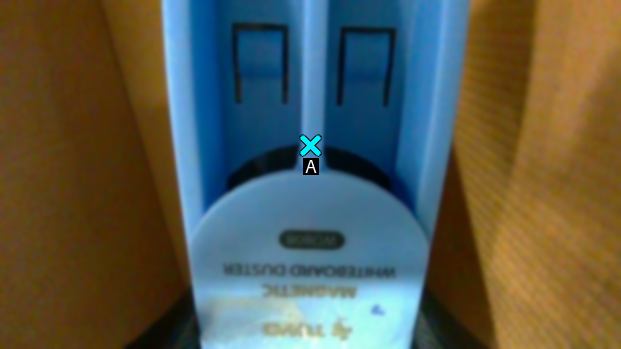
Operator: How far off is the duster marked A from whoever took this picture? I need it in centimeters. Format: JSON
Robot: {"answer_cm": 6.1}
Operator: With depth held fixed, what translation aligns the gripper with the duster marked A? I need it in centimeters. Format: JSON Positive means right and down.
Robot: {"right_cm": 0.1, "down_cm": -5.0}
